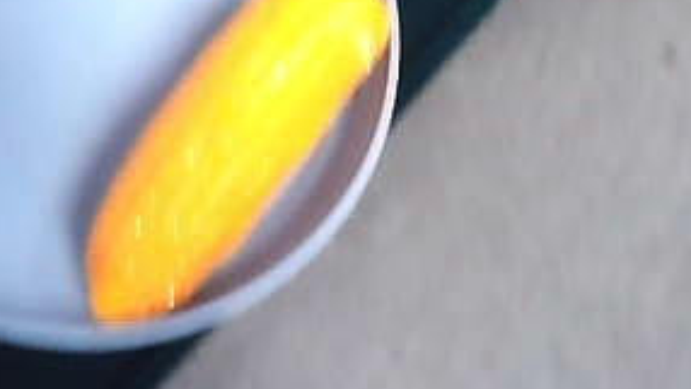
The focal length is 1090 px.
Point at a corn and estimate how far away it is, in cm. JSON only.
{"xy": [262, 93], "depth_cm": 34.7}
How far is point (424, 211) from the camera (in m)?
0.394
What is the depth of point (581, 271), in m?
0.400
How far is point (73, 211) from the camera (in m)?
0.366
